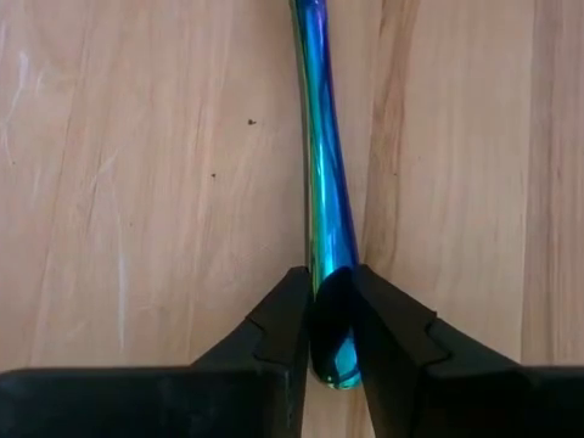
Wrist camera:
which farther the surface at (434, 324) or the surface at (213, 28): surface at (213, 28)
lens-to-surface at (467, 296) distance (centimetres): 9.2
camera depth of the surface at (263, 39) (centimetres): 9.9
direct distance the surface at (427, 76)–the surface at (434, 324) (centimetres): 6.0
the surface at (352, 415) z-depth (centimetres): 9.1
